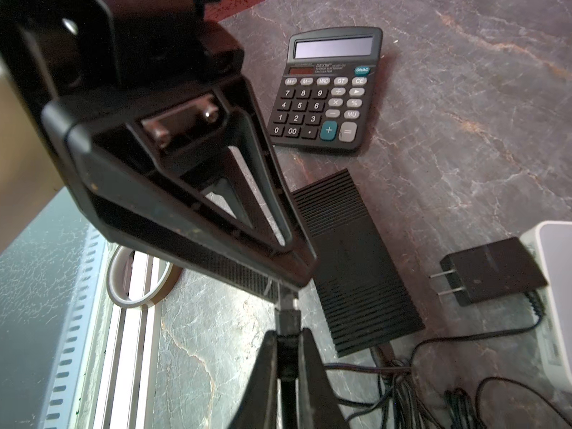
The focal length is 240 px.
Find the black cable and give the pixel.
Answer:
(287,320)

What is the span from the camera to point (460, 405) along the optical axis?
0.527 ft

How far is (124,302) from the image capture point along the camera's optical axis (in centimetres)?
26.1

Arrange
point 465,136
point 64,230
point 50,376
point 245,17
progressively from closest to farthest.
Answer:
point 465,136 → point 50,376 → point 64,230 → point 245,17

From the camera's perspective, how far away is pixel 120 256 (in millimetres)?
294

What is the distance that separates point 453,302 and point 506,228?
75mm

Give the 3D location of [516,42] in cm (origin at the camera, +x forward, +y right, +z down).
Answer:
(26.8, 25.8, -18.0)

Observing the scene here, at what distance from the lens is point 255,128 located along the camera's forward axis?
99mm

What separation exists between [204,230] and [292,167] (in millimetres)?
221

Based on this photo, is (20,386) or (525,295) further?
(20,386)

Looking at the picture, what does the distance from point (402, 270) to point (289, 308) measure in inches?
6.30

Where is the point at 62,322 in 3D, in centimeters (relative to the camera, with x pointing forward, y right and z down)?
(28.8, -26.8, 12.1)

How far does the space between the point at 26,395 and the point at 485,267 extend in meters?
0.460

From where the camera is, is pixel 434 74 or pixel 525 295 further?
pixel 434 74

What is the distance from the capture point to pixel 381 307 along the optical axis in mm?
184

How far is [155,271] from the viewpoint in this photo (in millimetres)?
285

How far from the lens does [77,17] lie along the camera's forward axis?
0.061 metres

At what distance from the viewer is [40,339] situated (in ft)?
0.940
